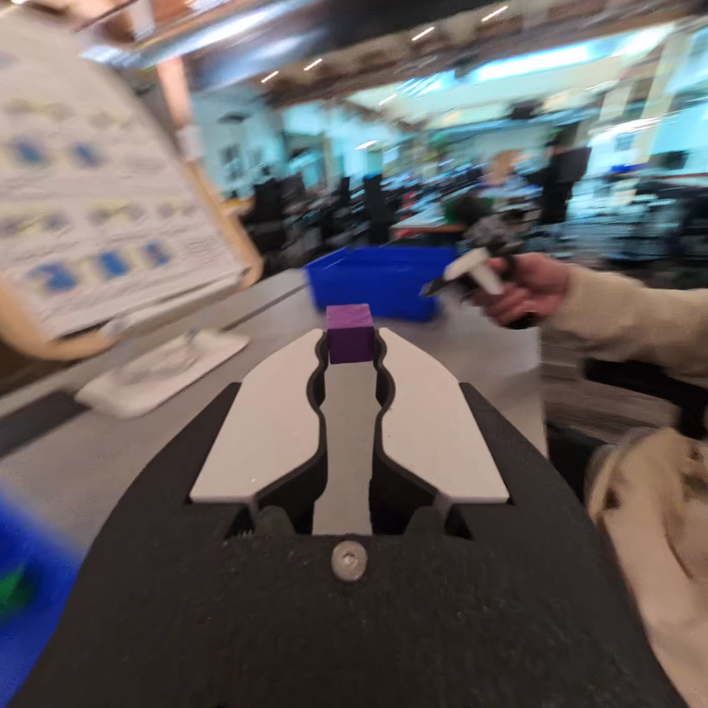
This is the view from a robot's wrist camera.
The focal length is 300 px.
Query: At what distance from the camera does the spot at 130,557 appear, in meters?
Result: 0.053 meters
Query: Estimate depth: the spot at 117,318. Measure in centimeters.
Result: 34.0 centimeters
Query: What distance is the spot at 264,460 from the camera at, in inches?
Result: 2.8 inches
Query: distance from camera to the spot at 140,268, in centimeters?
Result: 38.8 centimeters
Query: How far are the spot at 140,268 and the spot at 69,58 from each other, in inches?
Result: 13.3 inches
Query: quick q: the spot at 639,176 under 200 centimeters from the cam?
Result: No
